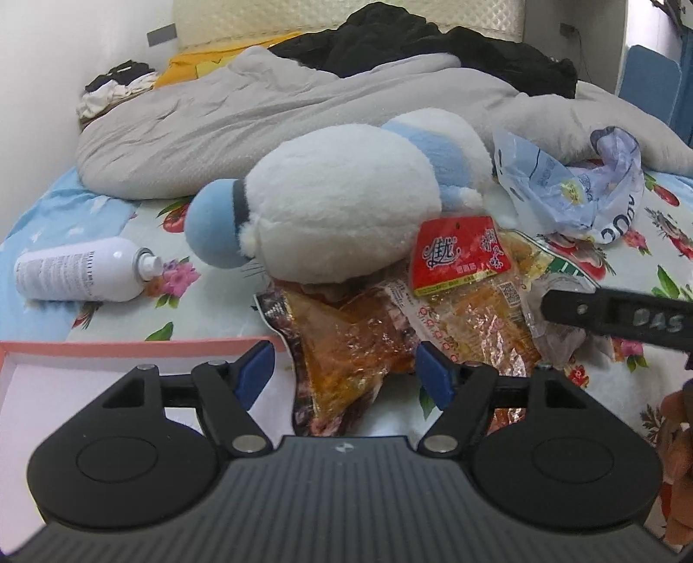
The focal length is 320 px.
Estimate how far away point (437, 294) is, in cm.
19.5
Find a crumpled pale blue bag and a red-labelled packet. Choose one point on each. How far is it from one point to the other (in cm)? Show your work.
Crumpled pale blue bag: pixel (568, 186), depth: about 30.2 cm
Red-labelled packet: pixel (458, 256), depth: about 20.8 cm
Difference in the image plane: about 20.4 cm
Depth difference = 30.2 - 20.8 = 9.4 cm
Straight-line distance = sqrt(difference in the image plane^2 + depth difference^2) = sqrt(20.4^2 + 9.4^2) = 22.5 cm
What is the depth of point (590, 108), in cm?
40.0
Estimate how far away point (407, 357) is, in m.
0.165
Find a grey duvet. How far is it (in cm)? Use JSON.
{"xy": [259, 113], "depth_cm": 35.5}
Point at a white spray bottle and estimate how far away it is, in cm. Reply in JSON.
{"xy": [82, 269], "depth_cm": 21.1}
